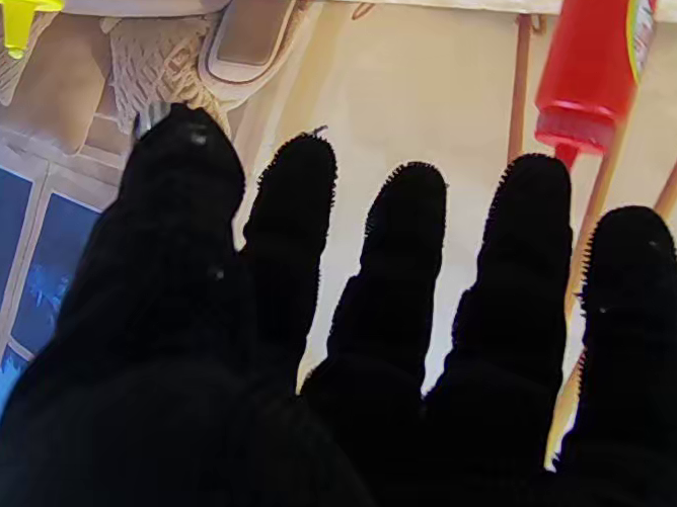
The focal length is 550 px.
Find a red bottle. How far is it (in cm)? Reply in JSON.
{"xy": [601, 41], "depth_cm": 28.3}
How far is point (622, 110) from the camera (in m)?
0.286
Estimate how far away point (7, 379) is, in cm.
71.1
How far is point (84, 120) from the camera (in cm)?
74.4
